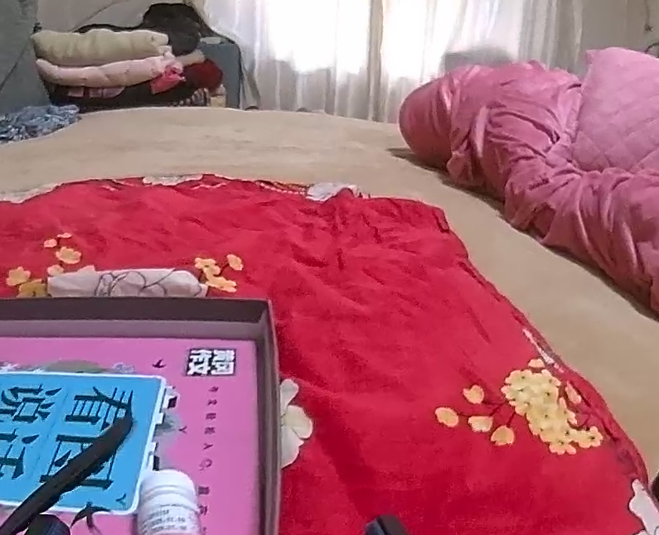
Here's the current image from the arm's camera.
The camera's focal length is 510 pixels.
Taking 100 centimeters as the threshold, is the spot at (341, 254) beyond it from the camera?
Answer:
nope
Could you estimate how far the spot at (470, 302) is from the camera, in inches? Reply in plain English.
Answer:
The spot at (470, 302) has a depth from the camera of 18.2 inches.
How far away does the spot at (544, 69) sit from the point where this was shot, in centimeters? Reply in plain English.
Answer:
Measured from the camera, the spot at (544, 69) is 95.7 centimeters away.
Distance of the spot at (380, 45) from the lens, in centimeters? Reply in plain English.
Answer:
Seen from the camera, the spot at (380, 45) lies at a depth of 260.1 centimeters.
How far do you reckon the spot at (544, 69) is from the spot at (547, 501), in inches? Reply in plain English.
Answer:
From the spot at (544, 69) to the spot at (547, 501) it is 37.7 inches.
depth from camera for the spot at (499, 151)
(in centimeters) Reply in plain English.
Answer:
The z-distance from the camera to the spot at (499, 151) is 83.3 centimeters.
